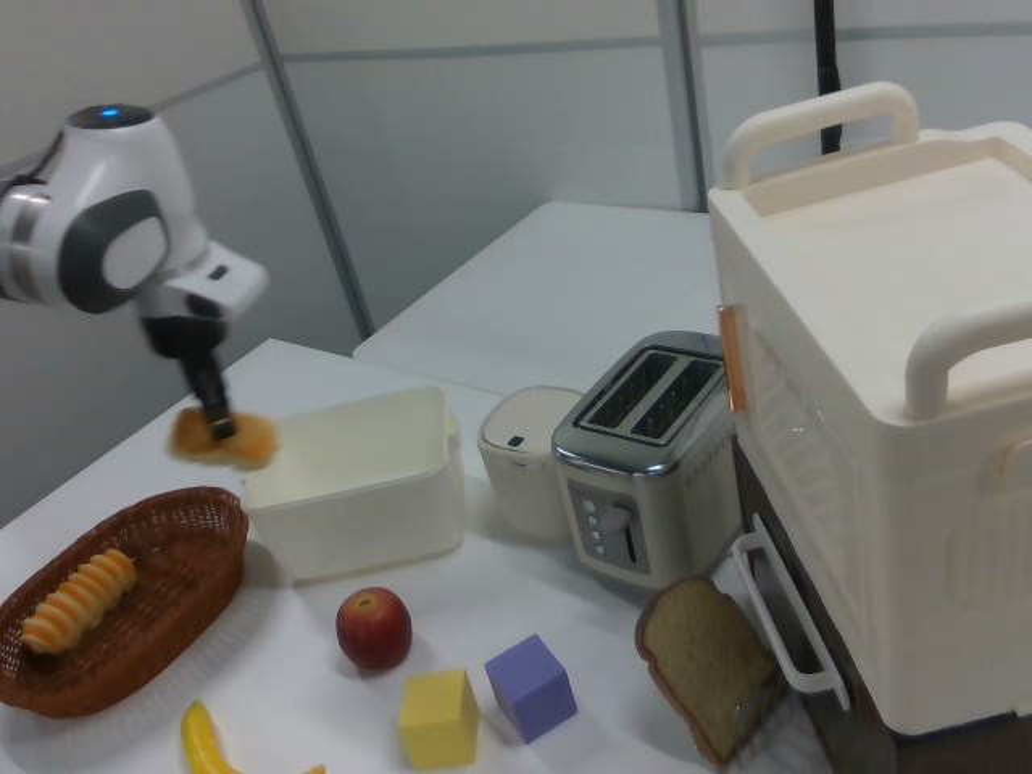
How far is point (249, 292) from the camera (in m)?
0.886
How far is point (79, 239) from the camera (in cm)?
74.4
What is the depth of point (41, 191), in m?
0.771
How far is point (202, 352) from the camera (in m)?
0.930
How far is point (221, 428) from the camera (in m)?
1.015
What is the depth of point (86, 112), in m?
0.803
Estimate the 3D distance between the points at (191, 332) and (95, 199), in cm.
18.0
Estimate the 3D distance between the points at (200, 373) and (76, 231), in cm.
22.5
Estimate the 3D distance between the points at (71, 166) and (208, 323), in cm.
19.8
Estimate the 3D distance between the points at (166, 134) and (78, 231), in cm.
12.7
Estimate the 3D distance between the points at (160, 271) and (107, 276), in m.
0.095
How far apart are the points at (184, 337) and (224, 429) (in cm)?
14.0
